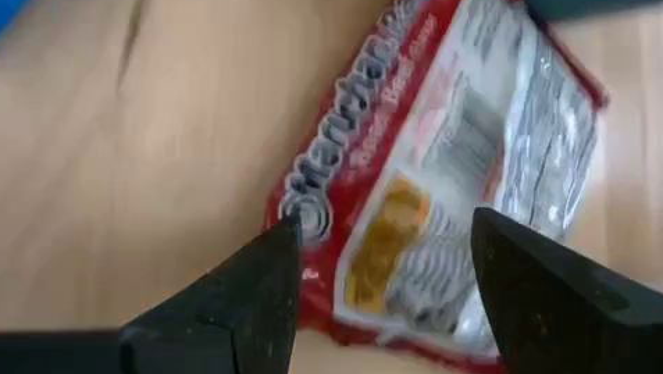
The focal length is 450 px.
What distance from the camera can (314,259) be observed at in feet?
0.388

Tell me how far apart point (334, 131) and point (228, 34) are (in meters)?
0.042

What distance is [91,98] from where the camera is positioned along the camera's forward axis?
0.359 ft

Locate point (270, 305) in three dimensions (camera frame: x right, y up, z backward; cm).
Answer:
(-1.0, -2.0, -7.7)

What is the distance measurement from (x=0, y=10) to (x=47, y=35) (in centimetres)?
1.1

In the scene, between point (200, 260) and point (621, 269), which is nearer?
point (200, 260)

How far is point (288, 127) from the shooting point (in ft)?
0.453

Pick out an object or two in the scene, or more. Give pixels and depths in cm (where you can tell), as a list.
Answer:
- red packet [444, 177]
- counter [78, 177]: 10.7 cm

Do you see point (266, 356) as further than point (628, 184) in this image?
No

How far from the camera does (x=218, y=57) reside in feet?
0.417

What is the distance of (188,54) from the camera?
0.123 m

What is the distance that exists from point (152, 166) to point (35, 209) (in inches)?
1.06

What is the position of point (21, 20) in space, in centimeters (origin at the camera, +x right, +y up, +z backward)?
(-7.1, 3.8, -10.2)

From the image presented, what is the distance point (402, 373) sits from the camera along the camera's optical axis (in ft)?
0.507

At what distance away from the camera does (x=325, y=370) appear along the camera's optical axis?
13.9 centimetres

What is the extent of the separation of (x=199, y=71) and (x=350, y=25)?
0.189 feet

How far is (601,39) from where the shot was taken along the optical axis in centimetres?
25.1

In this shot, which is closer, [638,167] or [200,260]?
[200,260]
